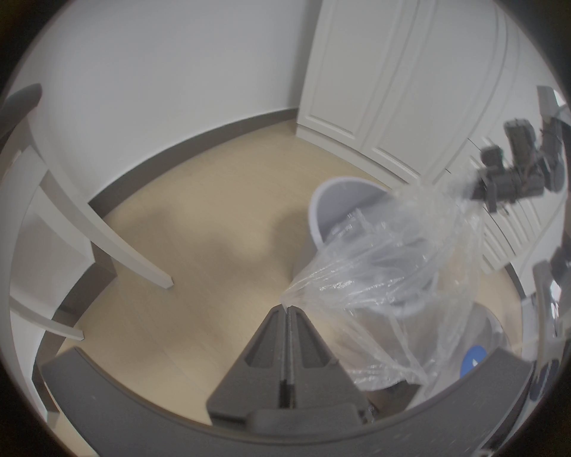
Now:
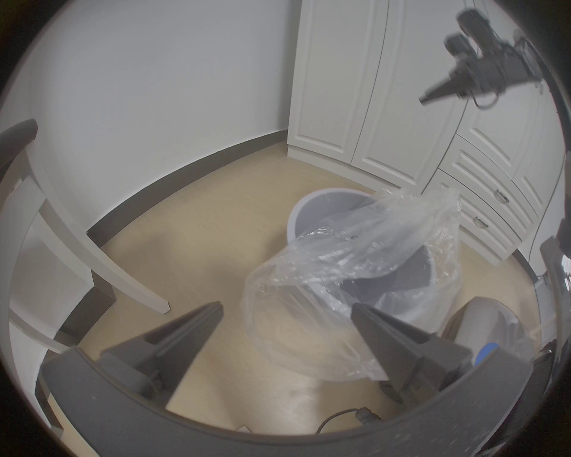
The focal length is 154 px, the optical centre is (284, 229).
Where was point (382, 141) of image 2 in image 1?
[394, 133]
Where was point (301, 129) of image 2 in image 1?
[313, 110]
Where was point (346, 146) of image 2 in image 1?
[358, 133]
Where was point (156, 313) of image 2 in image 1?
[159, 290]
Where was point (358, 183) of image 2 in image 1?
[365, 171]
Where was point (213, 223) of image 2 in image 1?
[218, 199]
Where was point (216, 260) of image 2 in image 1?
[222, 237]
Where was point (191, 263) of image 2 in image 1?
[196, 239]
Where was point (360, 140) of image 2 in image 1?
[373, 129]
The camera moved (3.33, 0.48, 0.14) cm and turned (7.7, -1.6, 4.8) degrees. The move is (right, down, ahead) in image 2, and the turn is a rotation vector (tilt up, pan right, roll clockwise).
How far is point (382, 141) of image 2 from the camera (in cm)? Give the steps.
Same point in image 1: (394, 133)
Lens distortion: too large to triangulate
Depth ≈ 58.1 cm
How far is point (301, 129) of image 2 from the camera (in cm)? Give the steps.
Same point in image 1: (313, 110)
Lens distortion: too large to triangulate
Depth ≈ 76.0 cm
